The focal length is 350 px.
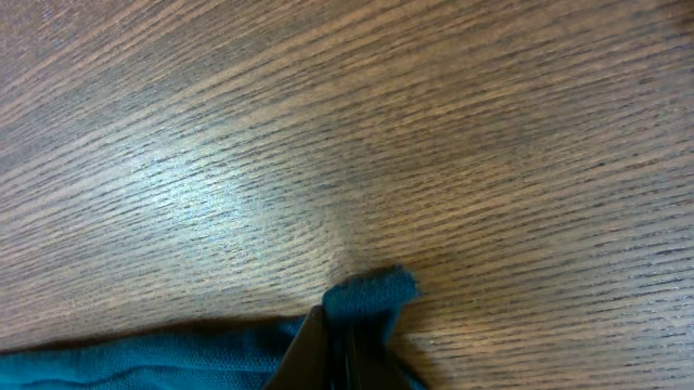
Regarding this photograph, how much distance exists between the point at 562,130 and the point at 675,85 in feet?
0.07

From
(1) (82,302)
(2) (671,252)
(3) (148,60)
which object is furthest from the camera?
(1) (82,302)

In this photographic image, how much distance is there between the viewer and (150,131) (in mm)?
104

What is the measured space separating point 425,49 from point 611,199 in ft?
0.17

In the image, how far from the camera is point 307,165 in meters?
0.09

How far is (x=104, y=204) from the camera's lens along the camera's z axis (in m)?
0.11

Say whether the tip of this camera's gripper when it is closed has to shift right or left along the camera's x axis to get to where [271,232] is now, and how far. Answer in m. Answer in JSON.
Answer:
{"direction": "left", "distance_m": 0.020}

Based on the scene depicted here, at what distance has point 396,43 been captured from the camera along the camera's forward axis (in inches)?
3.23

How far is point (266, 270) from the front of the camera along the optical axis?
10.3 centimetres

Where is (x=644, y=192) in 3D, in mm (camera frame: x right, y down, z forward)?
(65, 0, 75)

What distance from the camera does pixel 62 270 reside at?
4.92 inches

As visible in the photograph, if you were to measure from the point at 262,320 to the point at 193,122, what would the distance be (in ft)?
0.20

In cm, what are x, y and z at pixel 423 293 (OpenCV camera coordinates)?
(2.1, 2.6, 9.3)

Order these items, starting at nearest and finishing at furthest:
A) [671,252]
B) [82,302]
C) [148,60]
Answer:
[671,252] < [148,60] < [82,302]

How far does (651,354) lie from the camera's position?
0.08 meters

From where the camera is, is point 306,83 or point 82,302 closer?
point 306,83

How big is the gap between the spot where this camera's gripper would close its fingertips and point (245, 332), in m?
0.04

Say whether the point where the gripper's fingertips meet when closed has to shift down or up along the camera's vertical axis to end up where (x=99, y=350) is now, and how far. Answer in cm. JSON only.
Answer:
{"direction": "down", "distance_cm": 2.2}

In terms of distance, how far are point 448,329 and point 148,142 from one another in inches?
3.99

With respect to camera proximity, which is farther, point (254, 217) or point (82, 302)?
point (82, 302)

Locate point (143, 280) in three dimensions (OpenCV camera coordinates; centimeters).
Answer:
(-6.7, 2.9, 11.6)

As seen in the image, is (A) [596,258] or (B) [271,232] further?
(B) [271,232]

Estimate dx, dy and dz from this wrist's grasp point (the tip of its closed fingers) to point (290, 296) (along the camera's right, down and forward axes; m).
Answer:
(-0.016, -0.005, 0.008)

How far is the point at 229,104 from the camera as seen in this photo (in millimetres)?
96

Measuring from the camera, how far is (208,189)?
0.337ft

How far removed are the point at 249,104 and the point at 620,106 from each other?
86 millimetres

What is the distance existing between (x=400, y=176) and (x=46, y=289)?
5.41 inches
